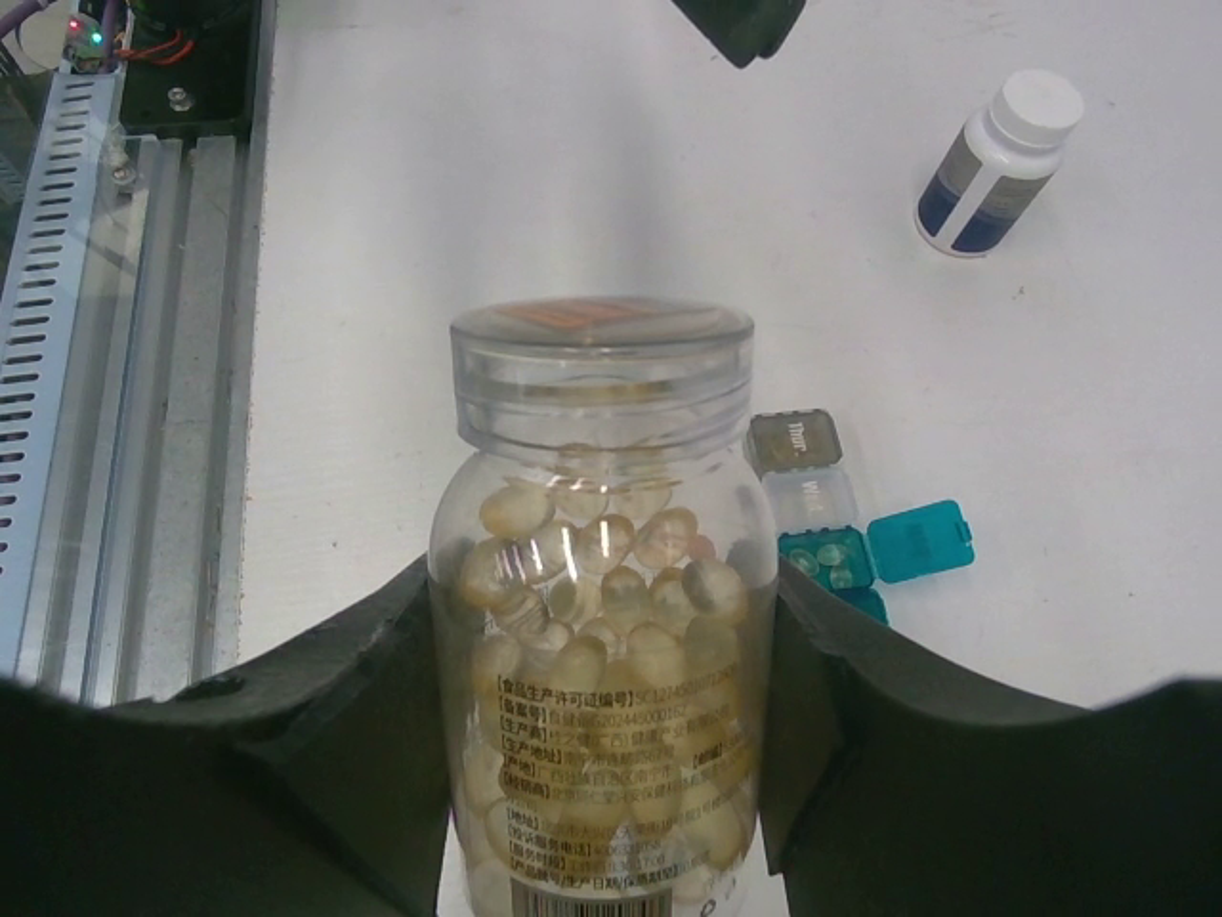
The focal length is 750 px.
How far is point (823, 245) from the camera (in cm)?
41.3
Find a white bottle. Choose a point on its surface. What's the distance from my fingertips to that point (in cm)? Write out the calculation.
Where the fingertips would meet: at (606, 552), depth ≈ 14.9 cm
White bottle: at (1007, 151), depth ≈ 35.4 cm
Forward = object depth - fingertip depth = 35.4 - 14.9 = 20.5 cm
Right of the fingertips ≈ 19.1 cm
Down from the fingertips ≈ -16.8 cm
Straight-line distance = √(forward² + right² + down²) = √(20.5² + 19.1² + (-16.8)²) = 32.7 cm
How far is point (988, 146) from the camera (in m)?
0.358
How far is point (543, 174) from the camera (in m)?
0.420
